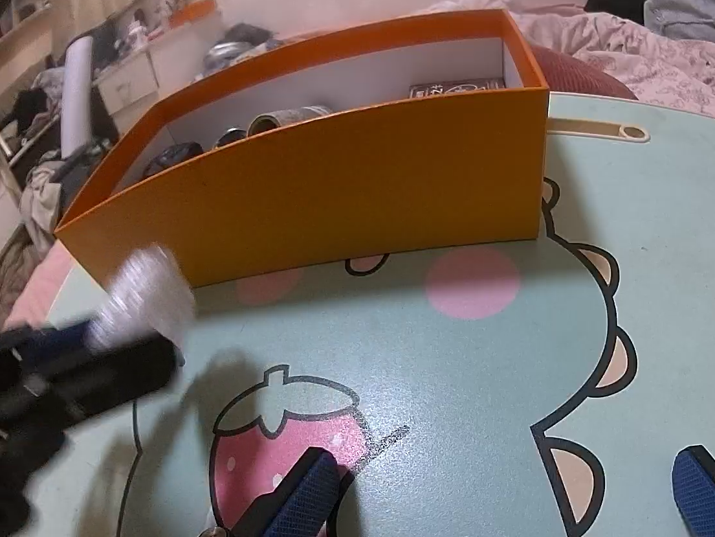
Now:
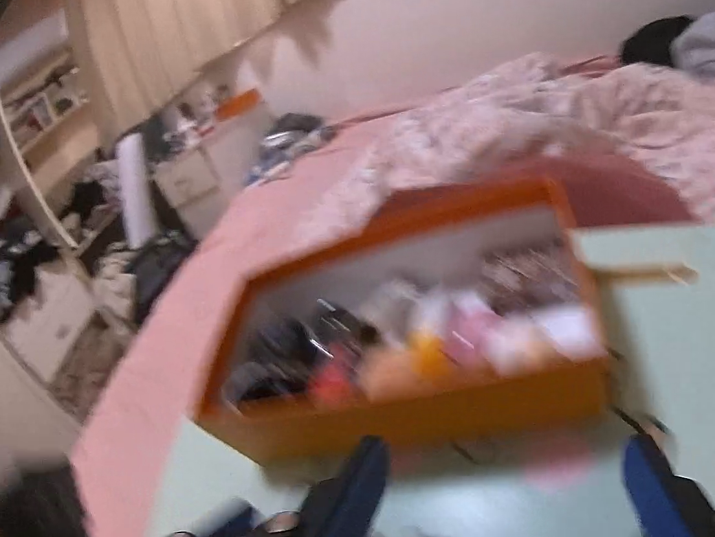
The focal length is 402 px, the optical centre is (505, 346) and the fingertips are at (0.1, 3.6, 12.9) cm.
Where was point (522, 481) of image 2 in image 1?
[423, 304]
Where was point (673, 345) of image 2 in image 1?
[625, 189]
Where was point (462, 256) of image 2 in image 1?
[391, 86]
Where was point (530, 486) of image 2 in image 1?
[433, 310]
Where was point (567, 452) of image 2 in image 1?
[487, 272]
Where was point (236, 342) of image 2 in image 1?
[131, 166]
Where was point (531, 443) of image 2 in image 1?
[440, 261]
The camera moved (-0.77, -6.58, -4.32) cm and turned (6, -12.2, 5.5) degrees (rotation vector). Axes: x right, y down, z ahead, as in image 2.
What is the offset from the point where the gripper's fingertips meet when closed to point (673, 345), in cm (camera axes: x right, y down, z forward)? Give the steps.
Match in image 1: (625, 189)
Lens distortion: too large to triangulate
Depth by eye ≈ 21.3 cm
Right of the camera ≈ 9.5 cm
Down from the camera ≈ 0.0 cm
From the fingertips = (right, down, depth) - fingertips = (9.5, 0.0, 21.3) - (0.1, 3.6, 12.9) = (9.4, -3.6, 8.4) cm
Between the fingers? no
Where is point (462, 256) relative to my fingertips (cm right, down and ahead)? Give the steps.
Match in image 1: (391, 86)
Lens distortion: too large to triangulate
Depth by eye ≈ 26.8 cm
Right of the camera = (x - centre x) × depth / focal length = (462 - 505) × 26.8 / 402 = -2.9 cm
Down from the camera = (y - centre y) × depth / focal length = (256 - 346) × 26.8 / 402 = -6.0 cm
From the fingertips = (right, down, depth) - fingertips = (-2.9, -6.0, 26.8) - (0.1, 3.6, 12.9) = (-3.0, -9.6, 13.9) cm
Between the fingers? no
